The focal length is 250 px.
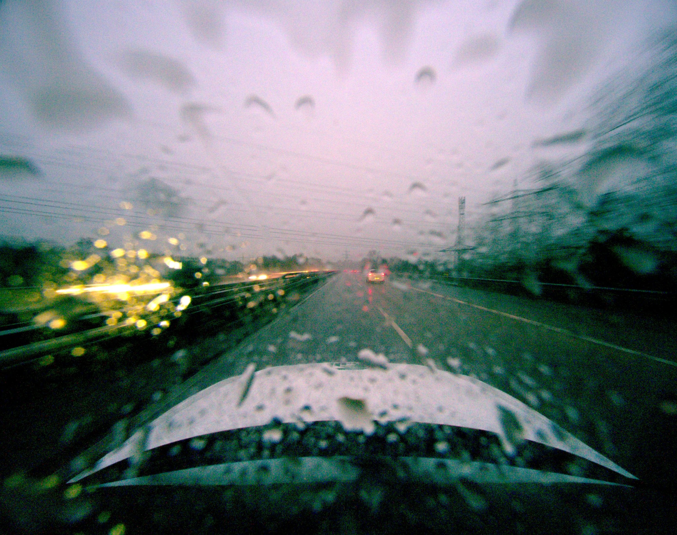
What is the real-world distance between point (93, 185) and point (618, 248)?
24.8 meters

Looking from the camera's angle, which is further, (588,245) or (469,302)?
(588,245)

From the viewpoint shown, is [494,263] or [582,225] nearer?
[582,225]

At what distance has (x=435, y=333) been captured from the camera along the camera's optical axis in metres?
6.05

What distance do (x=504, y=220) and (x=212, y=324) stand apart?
28.1 meters

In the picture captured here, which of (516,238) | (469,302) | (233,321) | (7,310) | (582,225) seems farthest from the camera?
(516,238)

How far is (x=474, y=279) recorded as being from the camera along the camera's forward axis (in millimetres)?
19069

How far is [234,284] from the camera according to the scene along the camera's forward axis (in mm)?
10160

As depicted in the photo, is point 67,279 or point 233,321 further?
point 67,279

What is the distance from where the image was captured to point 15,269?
1704 centimetres

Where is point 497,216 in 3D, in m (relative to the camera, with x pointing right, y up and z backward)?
(15.72, 4.94, -25.73)

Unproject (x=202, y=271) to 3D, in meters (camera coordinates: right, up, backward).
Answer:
(-2.79, -0.11, -5.01)

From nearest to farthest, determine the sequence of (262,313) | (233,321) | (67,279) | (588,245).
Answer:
1. (233,321)
2. (262,313)
3. (588,245)
4. (67,279)

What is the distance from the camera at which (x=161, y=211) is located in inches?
189

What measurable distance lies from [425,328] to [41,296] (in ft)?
79.5

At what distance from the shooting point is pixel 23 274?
1689 cm

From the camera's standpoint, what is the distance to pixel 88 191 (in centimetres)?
443

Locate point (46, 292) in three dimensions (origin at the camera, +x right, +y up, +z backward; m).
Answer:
(-19.88, -1.72, -16.95)

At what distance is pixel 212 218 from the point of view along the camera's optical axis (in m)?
5.13

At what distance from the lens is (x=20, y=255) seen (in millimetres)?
18579

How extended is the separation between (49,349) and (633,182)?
70.7ft

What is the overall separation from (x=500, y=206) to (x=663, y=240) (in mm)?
13899

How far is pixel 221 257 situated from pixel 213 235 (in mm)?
465
